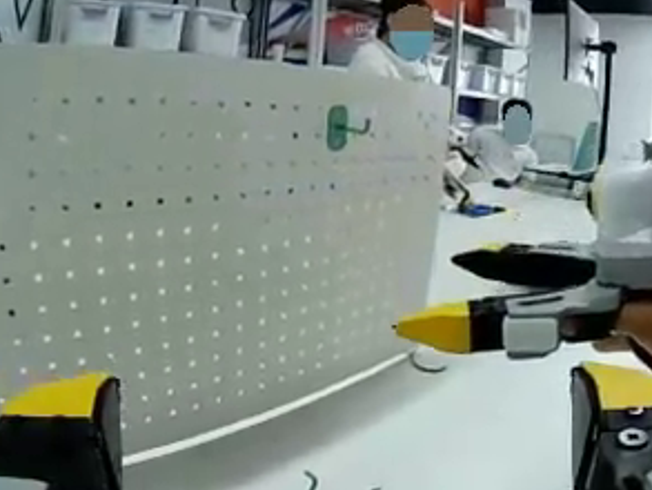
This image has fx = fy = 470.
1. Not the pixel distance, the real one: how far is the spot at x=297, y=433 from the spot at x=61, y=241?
310 mm.
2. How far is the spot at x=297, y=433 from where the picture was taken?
480 mm.
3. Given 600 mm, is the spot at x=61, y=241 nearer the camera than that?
Yes.
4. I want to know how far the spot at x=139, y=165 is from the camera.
333 mm.
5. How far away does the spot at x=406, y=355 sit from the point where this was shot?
652 mm.
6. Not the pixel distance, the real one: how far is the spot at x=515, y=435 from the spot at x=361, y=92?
415 mm.
